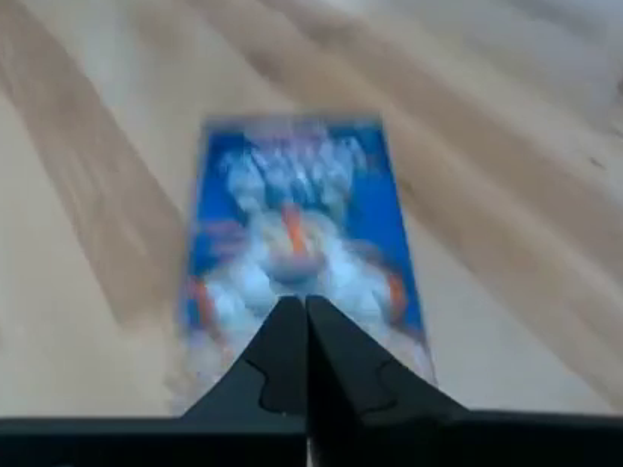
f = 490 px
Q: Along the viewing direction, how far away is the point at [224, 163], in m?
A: The point at [224, 163] sits about 0.254 meters away.
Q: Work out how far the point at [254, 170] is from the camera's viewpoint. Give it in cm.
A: Close to 25.1 centimeters.
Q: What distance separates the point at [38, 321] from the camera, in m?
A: I'd estimate 0.191 meters.
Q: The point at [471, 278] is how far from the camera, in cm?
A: Estimated at 21.6 centimeters.
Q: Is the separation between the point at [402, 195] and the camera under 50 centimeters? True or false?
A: True
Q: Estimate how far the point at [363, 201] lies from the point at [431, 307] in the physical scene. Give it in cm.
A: Straight line: 6.2 centimeters.
